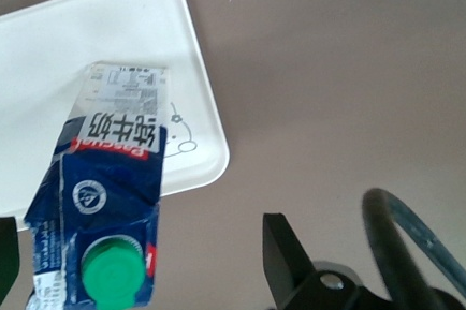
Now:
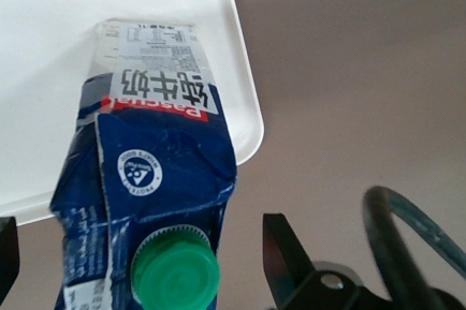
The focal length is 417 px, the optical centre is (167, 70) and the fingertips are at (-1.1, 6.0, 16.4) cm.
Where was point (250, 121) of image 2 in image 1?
[218, 147]
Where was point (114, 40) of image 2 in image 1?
[97, 82]
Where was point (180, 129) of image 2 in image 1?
[124, 165]
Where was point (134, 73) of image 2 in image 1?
[102, 117]
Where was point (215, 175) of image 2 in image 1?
[143, 201]
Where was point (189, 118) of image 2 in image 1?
[132, 157]
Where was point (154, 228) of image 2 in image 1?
[98, 236]
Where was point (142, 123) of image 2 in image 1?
[96, 161]
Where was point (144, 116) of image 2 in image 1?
[98, 155]
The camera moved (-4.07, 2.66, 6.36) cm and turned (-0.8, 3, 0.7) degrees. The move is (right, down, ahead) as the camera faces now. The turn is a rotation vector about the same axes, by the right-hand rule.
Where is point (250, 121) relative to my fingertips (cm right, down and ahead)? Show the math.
In image 1: (218, 147)
Lens distortion: small
With the camera's turn undone = (218, 147) rotated by (0.8, -3, -0.7) degrees = (197, 140)
Disparity in x = 197 - 250 = -53 px
Pixels from centre = 197 - 167 = 30 px
Depth = (focal length · move right - pixels from centre · move ahead) / disparity = (417 · (-4.07) - 30 · 6.36) / (-53) = (-1697.19 - 190.8) / (-53) = -1887.99 / (-53) = 35.6 cm
Right of the camera = (x - centre x) · depth / focal length = (250 - 167) · 35.6 / 417 = 7.1 cm
Down from the camera = (y - centre y) · depth / focal length = (121 - 70) · 35.6 / 417 = 4.4 cm
Offset = (right, down, depth) - fingertips = (7.1, 4.4, 35.6) - (-1.1, 6.0, 16.4) = (8.2, -1.6, 19.2) cm
Between the fingers? no
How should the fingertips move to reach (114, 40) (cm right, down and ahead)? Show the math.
In image 1: (97, 82)
Lens distortion: small
With the camera's turn undone = (97, 82) rotated by (0.8, -3, -0.7) degrees = (74, 77)
Disparity in x = 74 - 114 = -40 px
Pixels from centre = 74 - 167 = -93 px
Depth = (focal length · move right - pixels from centre · move ahead) / disparity = (417 · (-4.07) - (-93) · 6.36) / (-40) = (-1697.19 - (-591.48)) / (-40) = -1105.71 / (-40) = 27.6 cm
Right of the camera = (x - centre x) · depth / focal length = (114 - 167) · 27.6 / 417 = -3.5 cm
Down from the camera = (y - centre y) · depth / focal length = (40 - 70) · 27.6 / 417 = -2.0 cm
Offset = (right, down, depth) - fingertips = (-3.5, -2.0, 27.6) - (-1.1, 6.0, 16.4) = (-2.4, -8.0, 11.2) cm
Between the fingers? no
